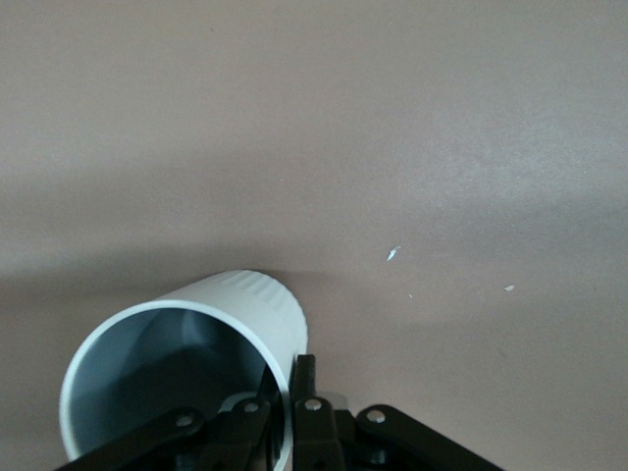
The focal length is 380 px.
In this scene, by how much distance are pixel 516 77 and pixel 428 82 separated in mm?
49

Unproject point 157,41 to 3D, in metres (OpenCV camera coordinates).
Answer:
(-0.092, -0.113, 0.218)

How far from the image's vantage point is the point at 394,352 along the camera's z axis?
221mm

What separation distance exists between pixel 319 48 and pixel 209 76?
0.065 metres

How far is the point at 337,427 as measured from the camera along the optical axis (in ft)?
0.368

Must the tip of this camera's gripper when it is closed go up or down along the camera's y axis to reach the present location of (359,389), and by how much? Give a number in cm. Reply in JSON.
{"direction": "down", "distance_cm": 3.0}

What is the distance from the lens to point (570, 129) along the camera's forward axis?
210mm

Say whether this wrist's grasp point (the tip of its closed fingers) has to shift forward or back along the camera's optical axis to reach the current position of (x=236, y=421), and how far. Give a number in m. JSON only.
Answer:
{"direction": "back", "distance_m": 0.054}

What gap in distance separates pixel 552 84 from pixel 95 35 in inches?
10.34

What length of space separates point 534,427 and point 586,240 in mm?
112

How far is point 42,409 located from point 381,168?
0.253 metres

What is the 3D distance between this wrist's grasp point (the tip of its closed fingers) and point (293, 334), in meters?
0.023

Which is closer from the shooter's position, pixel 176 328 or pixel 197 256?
pixel 176 328

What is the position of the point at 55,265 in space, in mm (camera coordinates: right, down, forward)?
(-158, 17, 228)

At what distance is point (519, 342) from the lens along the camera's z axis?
217 millimetres

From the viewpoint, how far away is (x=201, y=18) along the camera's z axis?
215mm

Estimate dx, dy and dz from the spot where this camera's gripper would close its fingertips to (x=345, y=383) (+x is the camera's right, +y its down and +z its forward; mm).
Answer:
(28, 26, 59)

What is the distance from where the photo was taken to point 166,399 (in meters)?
0.181

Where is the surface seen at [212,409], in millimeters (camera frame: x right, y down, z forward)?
(-54, 89, 195)

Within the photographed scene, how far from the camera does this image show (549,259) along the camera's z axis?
21.4 centimetres

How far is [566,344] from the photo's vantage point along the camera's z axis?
0.707 feet

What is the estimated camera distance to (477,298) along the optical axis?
217 mm

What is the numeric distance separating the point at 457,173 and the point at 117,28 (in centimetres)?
21.3
